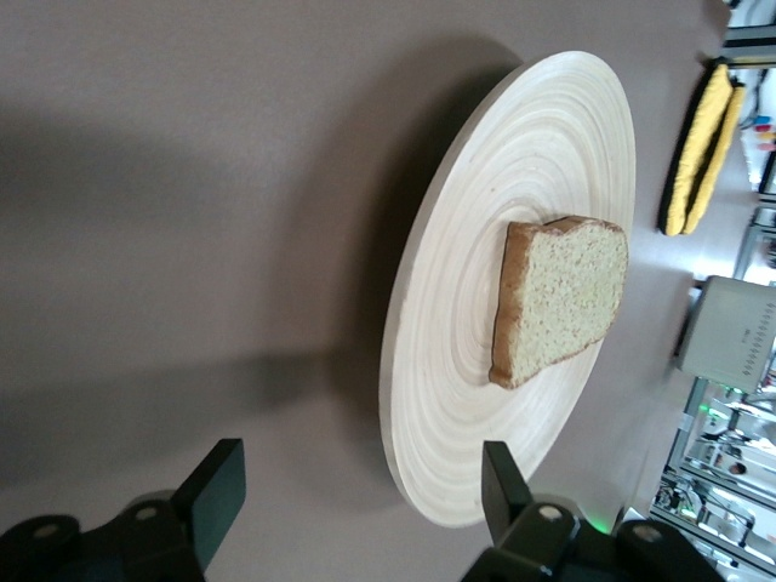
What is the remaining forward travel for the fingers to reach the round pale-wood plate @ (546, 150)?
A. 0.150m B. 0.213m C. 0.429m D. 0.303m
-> A. 0.150m
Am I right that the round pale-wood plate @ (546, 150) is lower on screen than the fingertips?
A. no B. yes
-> A. no
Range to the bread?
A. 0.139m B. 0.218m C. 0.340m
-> C. 0.340m
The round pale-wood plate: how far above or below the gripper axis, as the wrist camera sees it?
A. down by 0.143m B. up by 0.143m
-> B. up by 0.143m
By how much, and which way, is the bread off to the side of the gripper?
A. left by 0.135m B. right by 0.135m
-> B. right by 0.135m
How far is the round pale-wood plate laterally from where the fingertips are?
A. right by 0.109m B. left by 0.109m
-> A. right by 0.109m
